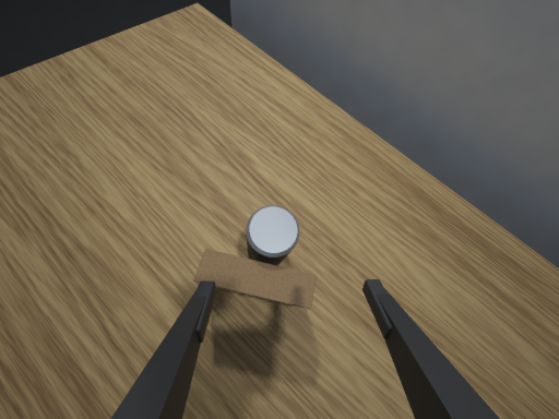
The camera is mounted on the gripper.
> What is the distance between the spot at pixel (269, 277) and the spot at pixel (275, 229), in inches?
2.2 inches
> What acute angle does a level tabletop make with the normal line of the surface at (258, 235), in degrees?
90°
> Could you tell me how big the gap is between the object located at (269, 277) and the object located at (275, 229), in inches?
0.2 inches
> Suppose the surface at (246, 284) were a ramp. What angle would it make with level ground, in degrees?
0°
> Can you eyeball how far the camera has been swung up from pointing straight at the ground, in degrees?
23°
